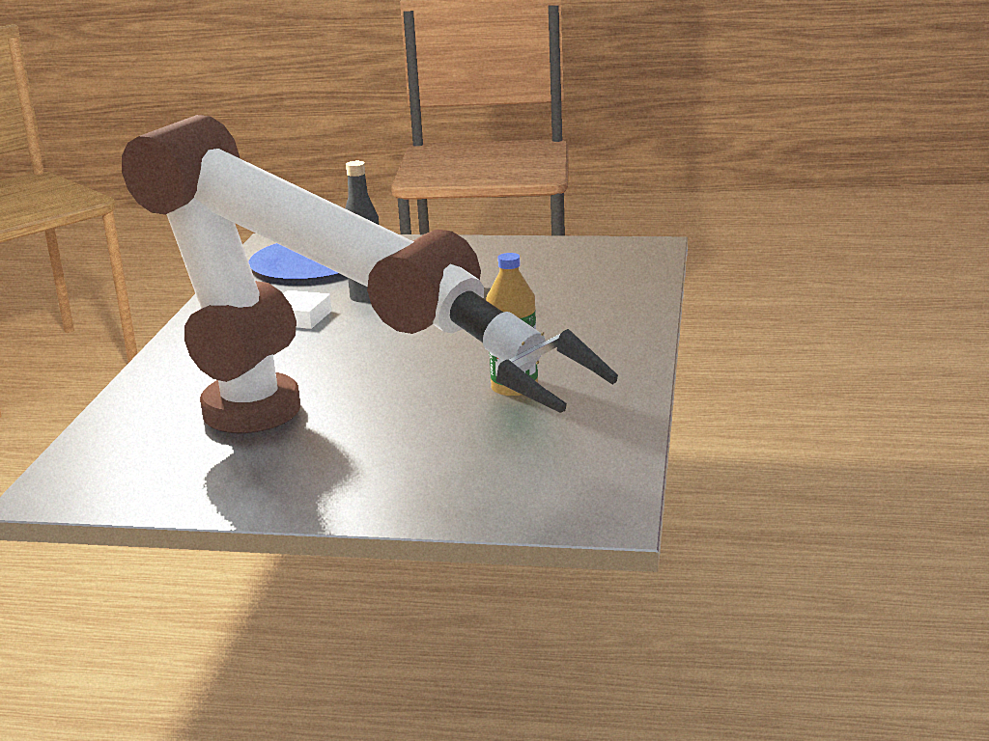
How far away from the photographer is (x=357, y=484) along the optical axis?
1.70 metres

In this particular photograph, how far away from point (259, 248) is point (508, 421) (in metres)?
0.89

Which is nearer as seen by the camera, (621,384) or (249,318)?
(249,318)

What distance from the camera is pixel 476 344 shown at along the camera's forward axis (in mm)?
2084

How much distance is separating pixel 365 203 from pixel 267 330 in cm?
45.5

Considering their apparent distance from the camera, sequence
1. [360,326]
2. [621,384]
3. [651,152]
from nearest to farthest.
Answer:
[621,384], [360,326], [651,152]

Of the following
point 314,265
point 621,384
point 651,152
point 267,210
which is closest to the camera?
point 267,210

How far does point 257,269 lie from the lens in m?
2.40

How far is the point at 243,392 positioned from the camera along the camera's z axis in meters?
1.85

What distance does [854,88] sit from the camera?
453.0cm

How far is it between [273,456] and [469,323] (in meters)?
0.32

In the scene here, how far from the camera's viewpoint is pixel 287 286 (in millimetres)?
2355

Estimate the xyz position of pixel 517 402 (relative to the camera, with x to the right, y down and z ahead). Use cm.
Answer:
(3.2, 4.5, 189.4)

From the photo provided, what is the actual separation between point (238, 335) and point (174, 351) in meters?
0.37

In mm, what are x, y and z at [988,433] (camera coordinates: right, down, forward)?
(1098, 141, 3014)

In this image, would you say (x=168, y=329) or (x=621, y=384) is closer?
(x=621, y=384)

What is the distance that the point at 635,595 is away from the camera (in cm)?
250.8

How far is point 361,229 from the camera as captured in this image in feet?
5.71

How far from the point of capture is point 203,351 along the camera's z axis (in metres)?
1.82

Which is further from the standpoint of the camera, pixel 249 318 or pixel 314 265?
pixel 314 265

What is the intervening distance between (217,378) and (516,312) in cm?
41.5

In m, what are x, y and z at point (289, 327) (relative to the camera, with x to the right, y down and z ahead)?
(-0.282, -0.059, 1.863)

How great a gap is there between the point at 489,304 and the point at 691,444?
1430 mm
